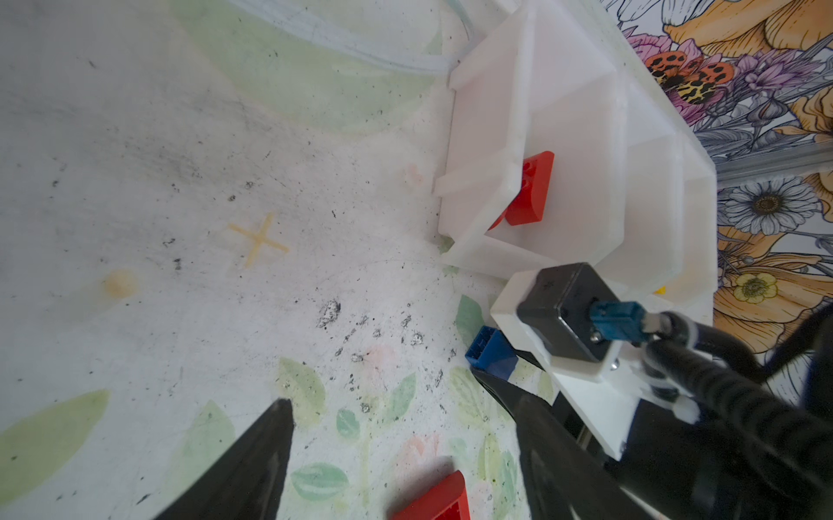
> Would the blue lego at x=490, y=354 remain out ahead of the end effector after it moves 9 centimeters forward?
Yes
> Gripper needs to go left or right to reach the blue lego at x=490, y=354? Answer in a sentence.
Relative to my fingers, the blue lego at x=490, y=354 is on my right.
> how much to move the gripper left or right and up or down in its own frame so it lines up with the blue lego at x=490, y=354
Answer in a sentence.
Aligning the claw with the blue lego at x=490, y=354 in the gripper frame takes 6.6 centimeters right and 8.4 centimeters down.
